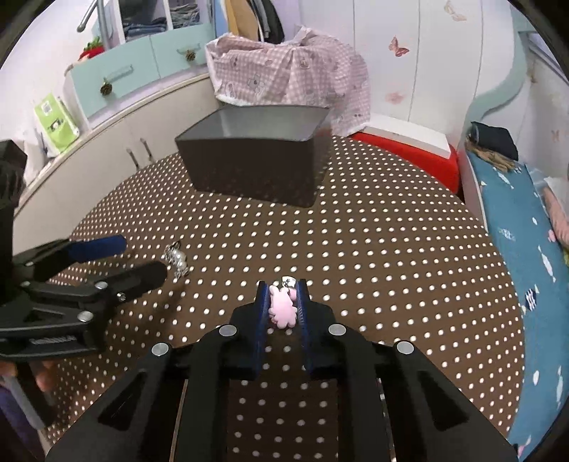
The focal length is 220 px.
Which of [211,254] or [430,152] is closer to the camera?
[211,254]

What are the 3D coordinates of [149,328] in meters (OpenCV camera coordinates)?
(-0.101, 0.071, 0.139)

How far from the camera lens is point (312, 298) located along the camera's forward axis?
14.6 centimetres

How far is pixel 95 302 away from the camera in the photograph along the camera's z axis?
74 millimetres

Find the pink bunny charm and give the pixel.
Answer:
(281, 308)

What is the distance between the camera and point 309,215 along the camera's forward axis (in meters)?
0.197

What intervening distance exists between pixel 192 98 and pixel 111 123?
38.8cm

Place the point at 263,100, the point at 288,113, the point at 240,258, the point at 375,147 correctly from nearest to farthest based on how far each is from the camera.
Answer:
1. the point at 240,258
2. the point at 288,113
3. the point at 375,147
4. the point at 263,100

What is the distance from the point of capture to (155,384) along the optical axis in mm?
48

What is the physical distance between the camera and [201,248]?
0.185 m

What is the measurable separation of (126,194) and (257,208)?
22.1 centimetres

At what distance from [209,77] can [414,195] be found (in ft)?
3.406

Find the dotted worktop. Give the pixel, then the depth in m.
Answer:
[391,249], 0.163 m

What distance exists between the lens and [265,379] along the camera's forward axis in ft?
0.371

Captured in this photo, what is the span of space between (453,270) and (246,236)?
18.3 cm

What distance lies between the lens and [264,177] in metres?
0.193

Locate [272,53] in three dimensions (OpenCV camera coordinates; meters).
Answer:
(-0.026, -0.681, 0.607)

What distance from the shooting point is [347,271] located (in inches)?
6.14

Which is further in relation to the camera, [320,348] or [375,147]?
[375,147]
